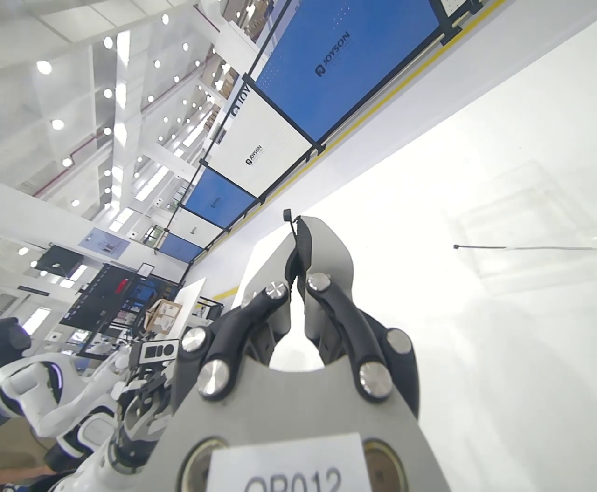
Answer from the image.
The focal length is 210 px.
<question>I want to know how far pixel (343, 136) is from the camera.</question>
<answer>About 2.15 metres.</answer>
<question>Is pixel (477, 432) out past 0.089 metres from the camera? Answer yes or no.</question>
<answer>Yes.</answer>
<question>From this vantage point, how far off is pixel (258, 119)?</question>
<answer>About 2.13 metres.</answer>
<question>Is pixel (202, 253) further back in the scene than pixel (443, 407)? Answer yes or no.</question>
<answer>Yes.</answer>
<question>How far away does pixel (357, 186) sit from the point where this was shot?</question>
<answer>About 0.52 metres.</answer>
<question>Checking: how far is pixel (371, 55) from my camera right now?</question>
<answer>About 1.71 metres.</answer>
